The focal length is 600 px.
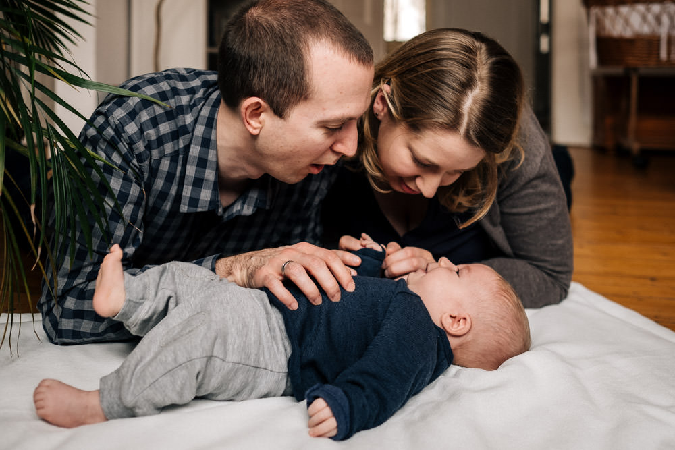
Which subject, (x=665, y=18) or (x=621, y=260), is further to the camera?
(x=665, y=18)

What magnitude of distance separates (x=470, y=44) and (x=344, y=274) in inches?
24.2

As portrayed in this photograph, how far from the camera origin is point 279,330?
106cm

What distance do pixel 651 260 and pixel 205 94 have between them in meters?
1.78

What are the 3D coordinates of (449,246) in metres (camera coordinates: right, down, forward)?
(0.32, 0.06, 1.68)

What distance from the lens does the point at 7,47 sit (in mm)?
2244

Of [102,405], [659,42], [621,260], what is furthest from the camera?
[659,42]

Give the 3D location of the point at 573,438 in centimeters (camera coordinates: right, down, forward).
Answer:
(36, 33, 91)

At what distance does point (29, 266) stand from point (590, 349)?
1.67m

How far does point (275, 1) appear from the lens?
1204 mm

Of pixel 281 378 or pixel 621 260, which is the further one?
pixel 621 260

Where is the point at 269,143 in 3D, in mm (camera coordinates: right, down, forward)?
(-138, -166, 1212)

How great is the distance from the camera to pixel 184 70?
1.41 metres

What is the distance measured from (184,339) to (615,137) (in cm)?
540

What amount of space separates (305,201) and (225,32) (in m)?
0.49

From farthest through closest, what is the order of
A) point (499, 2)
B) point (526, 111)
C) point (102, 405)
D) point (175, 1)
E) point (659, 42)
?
point (499, 2)
point (659, 42)
point (175, 1)
point (526, 111)
point (102, 405)

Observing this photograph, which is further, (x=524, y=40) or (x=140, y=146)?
(x=524, y=40)

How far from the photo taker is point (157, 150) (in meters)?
1.20

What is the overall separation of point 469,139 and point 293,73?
0.40 m

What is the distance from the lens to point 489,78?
1.29 metres

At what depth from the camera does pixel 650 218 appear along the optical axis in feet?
9.54

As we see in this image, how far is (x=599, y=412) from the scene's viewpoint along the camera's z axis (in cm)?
99

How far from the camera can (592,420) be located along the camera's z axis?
3.16ft
